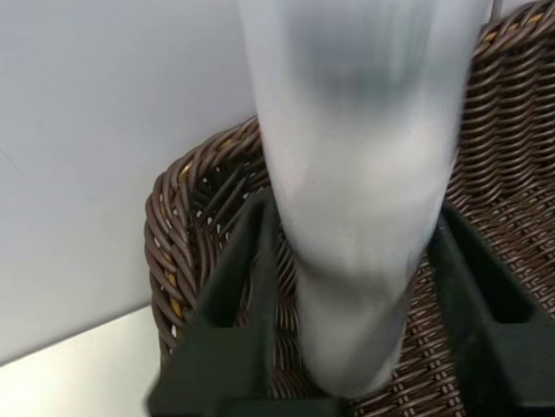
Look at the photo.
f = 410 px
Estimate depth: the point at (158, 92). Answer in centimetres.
about 15.7 centimetres

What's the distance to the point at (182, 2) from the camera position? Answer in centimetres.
about 13.5 centimetres

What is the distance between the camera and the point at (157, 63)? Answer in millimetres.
about 148 millimetres

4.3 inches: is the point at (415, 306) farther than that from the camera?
yep

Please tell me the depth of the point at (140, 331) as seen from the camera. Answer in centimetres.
about 25.4 centimetres

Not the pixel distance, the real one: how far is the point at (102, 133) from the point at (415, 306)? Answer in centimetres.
about 16.3 centimetres

